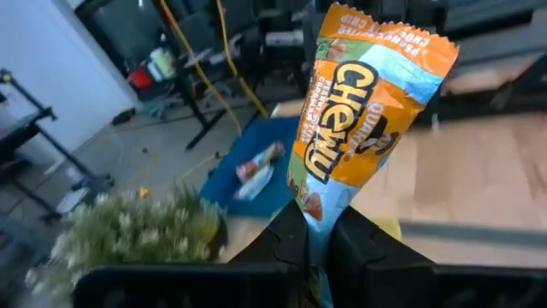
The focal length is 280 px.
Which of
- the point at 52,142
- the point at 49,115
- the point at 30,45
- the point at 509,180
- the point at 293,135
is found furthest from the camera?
the point at 30,45

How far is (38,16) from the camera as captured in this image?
3967 millimetres

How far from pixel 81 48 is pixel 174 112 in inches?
69.54

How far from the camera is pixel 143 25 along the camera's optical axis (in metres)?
4.015

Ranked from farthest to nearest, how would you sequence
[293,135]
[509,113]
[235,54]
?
[235,54] > [293,135] > [509,113]

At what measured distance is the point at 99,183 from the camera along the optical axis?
348.4 cm

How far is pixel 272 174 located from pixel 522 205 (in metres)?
0.424

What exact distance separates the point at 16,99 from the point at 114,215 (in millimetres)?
4003

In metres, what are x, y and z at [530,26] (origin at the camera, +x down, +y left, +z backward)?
(-0.304, -0.593, -0.640)

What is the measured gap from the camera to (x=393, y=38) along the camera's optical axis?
0.207ft

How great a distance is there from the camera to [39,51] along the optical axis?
13.256 ft

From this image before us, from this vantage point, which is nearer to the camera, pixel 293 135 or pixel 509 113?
pixel 509 113

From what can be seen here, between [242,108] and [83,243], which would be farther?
[242,108]

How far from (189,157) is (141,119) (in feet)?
9.083

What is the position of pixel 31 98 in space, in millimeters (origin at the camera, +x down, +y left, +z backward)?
(-576, 2418, -2699)

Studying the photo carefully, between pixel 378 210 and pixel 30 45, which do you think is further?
pixel 30 45

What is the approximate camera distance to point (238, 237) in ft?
1.738

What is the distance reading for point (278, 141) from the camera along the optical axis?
2.342ft

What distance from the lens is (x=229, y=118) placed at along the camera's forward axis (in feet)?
11.974

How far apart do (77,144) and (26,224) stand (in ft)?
6.806

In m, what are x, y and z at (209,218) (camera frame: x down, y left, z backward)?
(0.108, 0.117, -0.486)

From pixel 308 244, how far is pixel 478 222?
389 mm

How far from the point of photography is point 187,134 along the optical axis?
3.840 meters
